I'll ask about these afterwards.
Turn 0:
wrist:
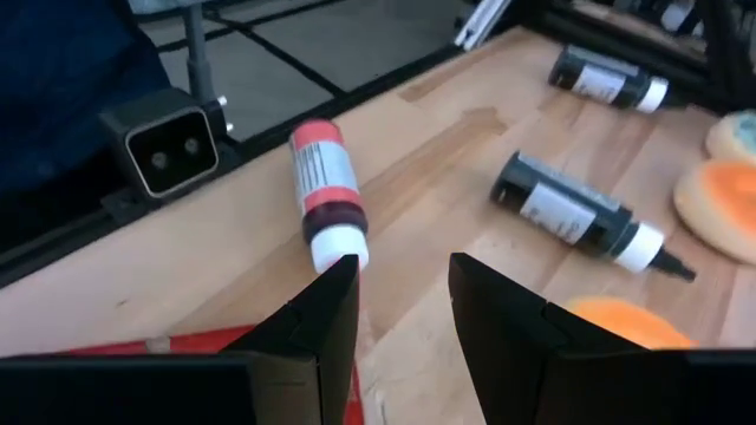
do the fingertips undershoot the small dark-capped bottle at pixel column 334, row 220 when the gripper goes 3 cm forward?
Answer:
yes
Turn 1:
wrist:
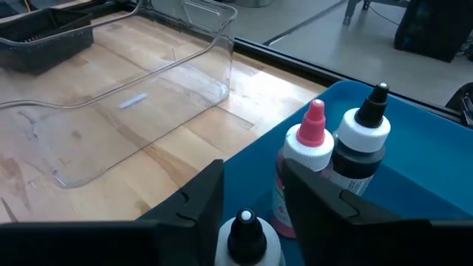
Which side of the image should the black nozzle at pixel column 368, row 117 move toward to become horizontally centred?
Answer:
left
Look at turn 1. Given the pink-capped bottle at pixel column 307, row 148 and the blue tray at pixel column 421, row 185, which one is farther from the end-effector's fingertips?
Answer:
the blue tray
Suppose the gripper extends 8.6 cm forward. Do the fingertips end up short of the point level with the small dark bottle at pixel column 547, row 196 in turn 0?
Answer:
yes
